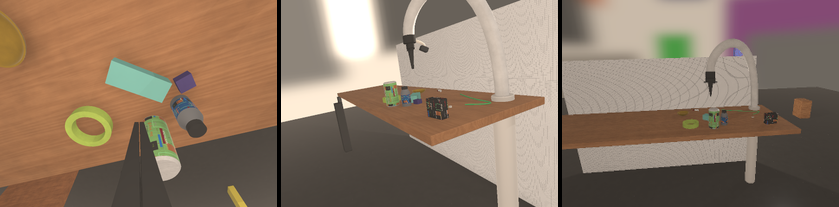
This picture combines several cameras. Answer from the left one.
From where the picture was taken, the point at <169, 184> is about 1727 mm away.
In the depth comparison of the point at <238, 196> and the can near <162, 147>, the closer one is the can near <162, 147>.
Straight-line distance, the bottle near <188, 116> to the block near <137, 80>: 109 mm.
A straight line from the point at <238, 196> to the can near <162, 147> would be 2251 mm long.
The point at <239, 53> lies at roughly 236 mm from the camera.
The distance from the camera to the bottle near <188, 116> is 216 mm.
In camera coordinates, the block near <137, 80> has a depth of 223 mm.
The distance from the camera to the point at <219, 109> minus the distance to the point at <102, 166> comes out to -1207 mm.
